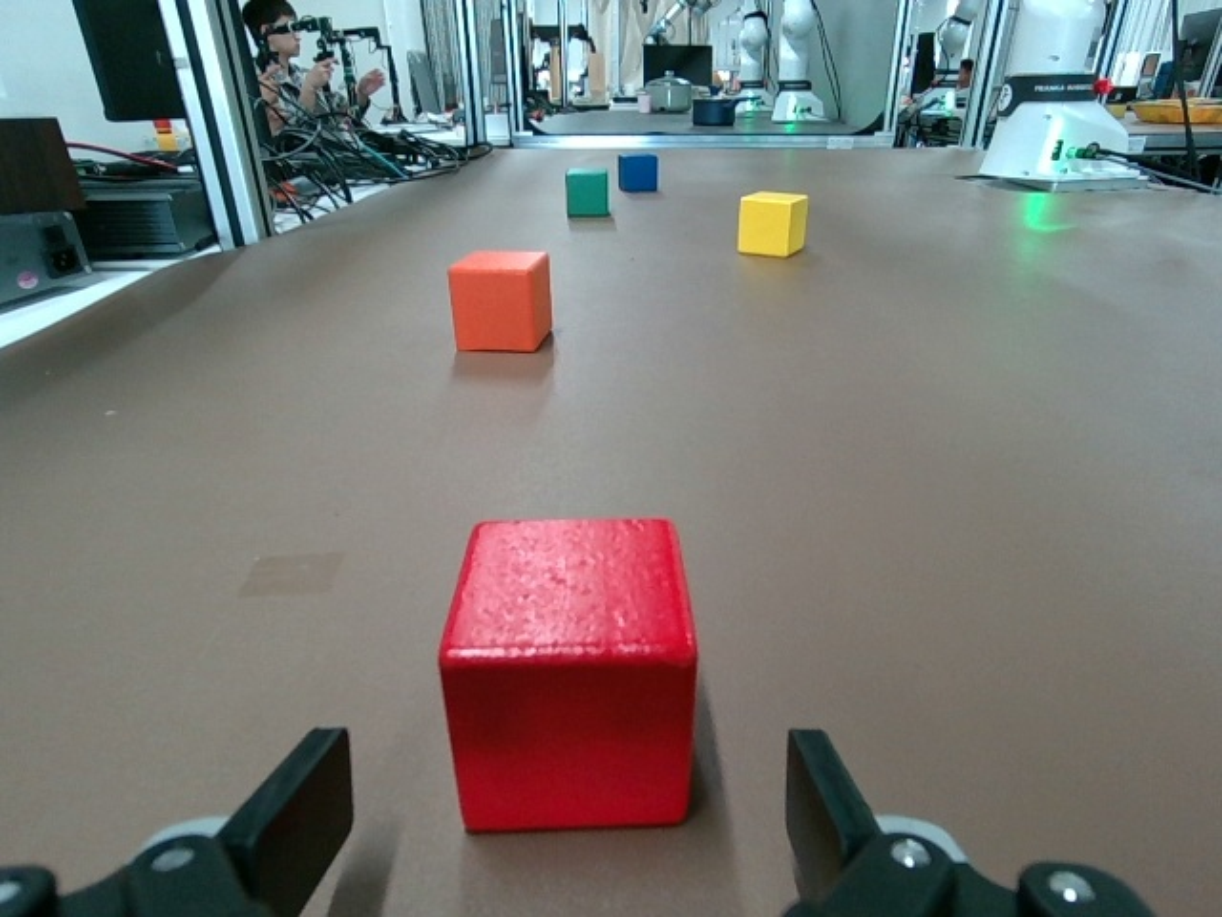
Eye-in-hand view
Is the orange cube @ x=499, y=287's width under 12 centimetres? Yes or no?
Yes.

Is the red block @ x=569, y=631's width under 2.9 centimetres? Yes or no?
No.

Is the yellow cube @ x=770, y=218's width under 3 centimetres? Yes or no?
No.

